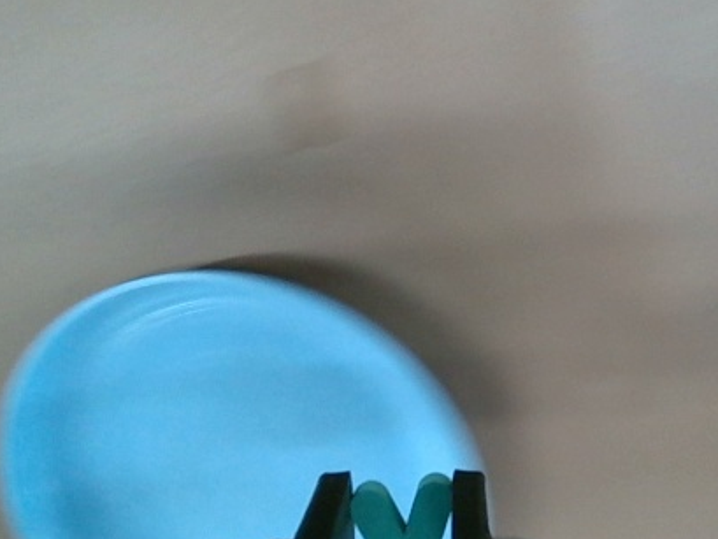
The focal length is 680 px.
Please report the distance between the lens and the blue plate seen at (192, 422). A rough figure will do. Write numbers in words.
Twenty-nine centimetres.
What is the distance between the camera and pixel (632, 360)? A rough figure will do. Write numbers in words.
Twenty-five centimetres.
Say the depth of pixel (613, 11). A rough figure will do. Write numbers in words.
Twenty-one centimetres.
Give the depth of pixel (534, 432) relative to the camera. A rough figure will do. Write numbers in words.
Twenty-six centimetres.
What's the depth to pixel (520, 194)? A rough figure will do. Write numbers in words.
Twenty-four centimetres.
